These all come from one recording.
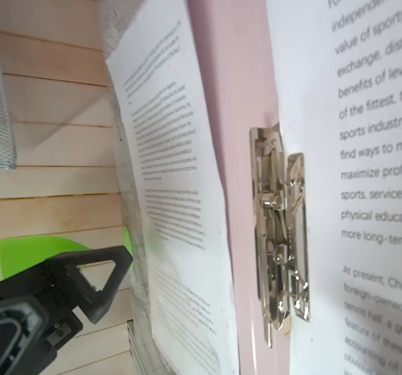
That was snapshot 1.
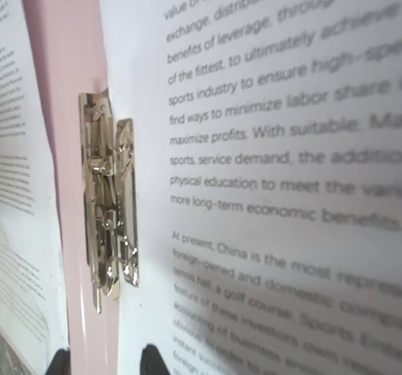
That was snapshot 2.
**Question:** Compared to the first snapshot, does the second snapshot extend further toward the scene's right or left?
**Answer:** right

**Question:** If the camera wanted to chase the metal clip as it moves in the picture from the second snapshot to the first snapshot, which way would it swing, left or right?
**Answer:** right

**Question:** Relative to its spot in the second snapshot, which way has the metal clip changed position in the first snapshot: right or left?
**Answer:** right

